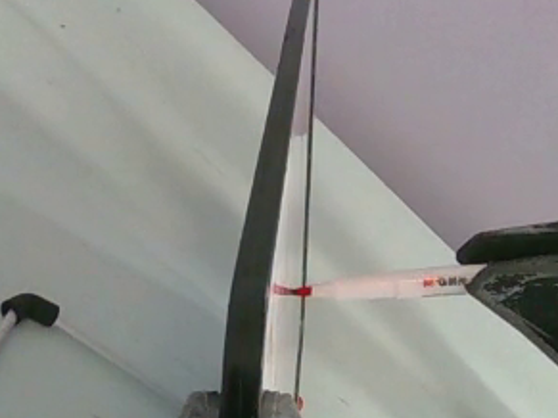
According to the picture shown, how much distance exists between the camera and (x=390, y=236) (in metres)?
0.74

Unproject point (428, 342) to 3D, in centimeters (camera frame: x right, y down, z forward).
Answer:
(11.5, 10.3, 63.2)

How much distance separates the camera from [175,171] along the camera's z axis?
0.54m

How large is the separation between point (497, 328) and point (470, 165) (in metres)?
0.17

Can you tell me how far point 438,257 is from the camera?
0.80 metres

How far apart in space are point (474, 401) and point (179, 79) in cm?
33.3

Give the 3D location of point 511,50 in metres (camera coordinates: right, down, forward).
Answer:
(0.213, -0.144, 0.788)

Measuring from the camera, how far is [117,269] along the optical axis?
0.42 meters

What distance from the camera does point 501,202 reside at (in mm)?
837

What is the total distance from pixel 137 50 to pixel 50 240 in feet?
0.88

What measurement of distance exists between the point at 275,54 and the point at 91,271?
0.47 metres

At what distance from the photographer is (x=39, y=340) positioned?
1.133 feet

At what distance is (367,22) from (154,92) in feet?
0.93

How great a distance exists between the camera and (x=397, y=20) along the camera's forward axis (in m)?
0.80

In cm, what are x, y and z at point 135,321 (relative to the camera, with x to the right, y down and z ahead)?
(-7.1, 5.5, 39.9)

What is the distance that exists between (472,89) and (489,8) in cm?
7.4

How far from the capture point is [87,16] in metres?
0.61

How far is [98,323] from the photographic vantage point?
0.38m
